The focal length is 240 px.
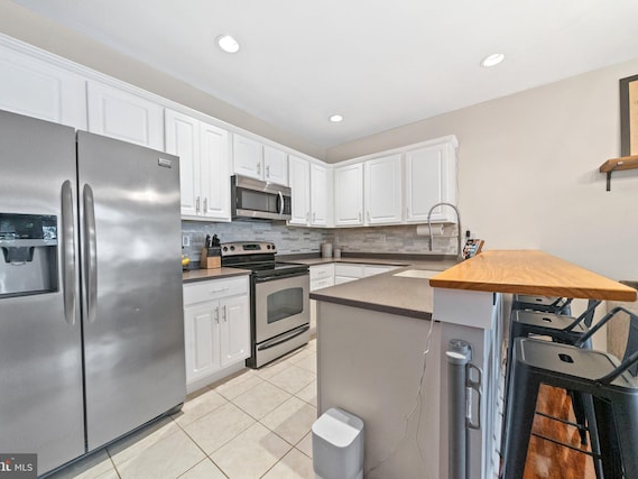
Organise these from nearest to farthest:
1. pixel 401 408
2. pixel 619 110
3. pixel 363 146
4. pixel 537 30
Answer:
pixel 401 408, pixel 537 30, pixel 619 110, pixel 363 146

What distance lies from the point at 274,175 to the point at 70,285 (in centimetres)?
213

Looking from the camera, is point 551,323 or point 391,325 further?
point 551,323

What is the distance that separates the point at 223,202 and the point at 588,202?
355 cm

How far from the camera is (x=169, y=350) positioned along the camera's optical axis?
5.42 ft

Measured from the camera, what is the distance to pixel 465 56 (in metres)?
2.12

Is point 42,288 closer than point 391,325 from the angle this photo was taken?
No

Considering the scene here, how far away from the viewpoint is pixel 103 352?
1.35 metres

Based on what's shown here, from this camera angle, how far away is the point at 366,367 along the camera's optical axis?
111 cm

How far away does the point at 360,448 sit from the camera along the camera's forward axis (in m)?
1.08

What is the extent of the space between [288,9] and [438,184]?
7.43ft

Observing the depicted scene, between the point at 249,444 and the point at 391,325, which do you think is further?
the point at 249,444

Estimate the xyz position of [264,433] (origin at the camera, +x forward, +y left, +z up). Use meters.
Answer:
(1.54, 0.35, -1.22)

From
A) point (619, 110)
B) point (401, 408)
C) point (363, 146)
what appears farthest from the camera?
point (363, 146)

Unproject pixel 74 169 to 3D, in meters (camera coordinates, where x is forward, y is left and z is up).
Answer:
(1.27, 1.28, 0.36)

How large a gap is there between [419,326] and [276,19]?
2.17m

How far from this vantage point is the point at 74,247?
4.10 ft

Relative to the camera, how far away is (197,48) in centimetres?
200

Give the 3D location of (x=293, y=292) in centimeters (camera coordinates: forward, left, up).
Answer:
(266, 28, -57)

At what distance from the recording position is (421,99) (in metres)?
2.80

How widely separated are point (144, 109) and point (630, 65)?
13.8 feet

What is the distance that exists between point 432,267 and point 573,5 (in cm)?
204

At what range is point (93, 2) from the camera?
5.26ft
